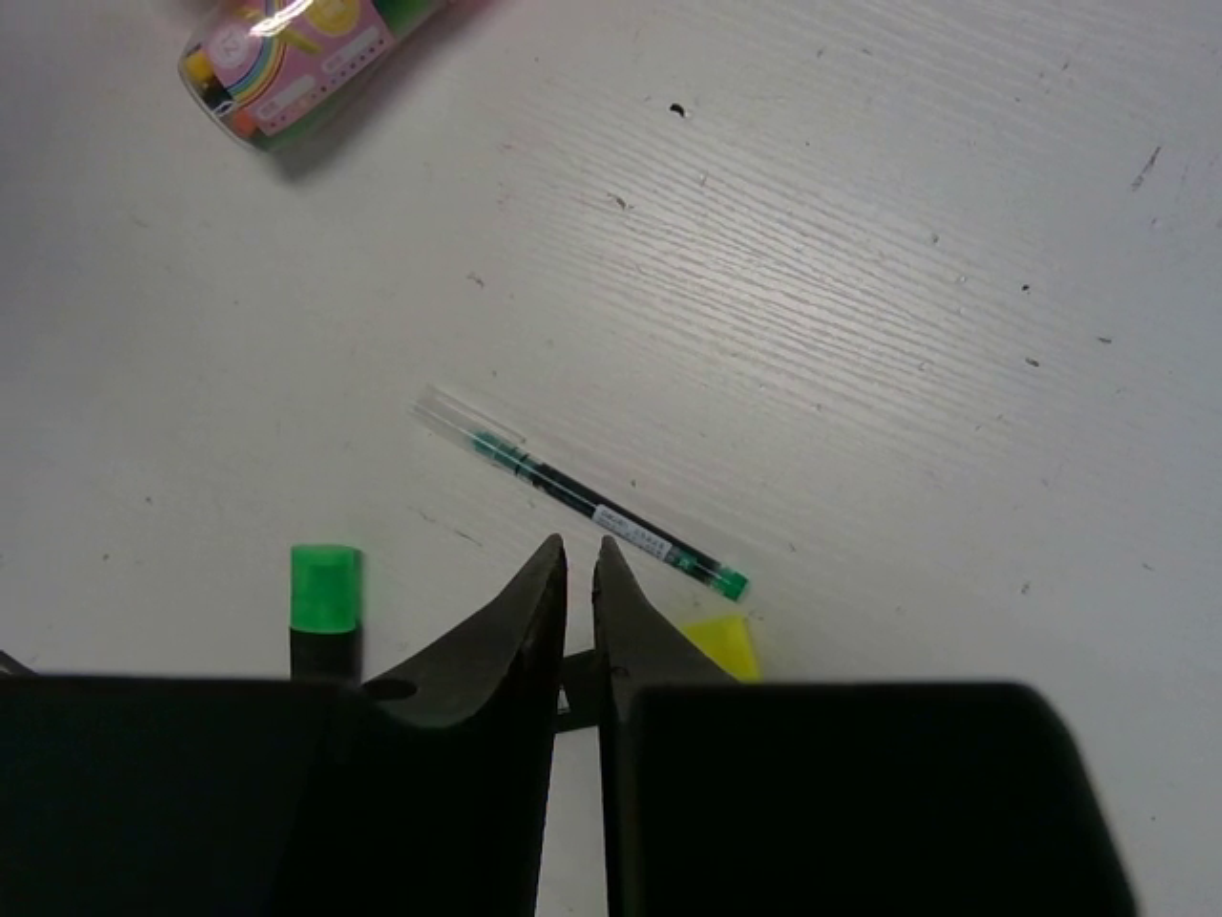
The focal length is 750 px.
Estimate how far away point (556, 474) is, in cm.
27.9
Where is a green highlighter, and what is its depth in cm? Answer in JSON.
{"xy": [325, 593], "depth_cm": 28.7}
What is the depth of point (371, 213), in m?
0.297
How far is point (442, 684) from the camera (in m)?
0.078
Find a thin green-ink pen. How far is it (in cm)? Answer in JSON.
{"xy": [581, 501], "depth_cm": 27.7}
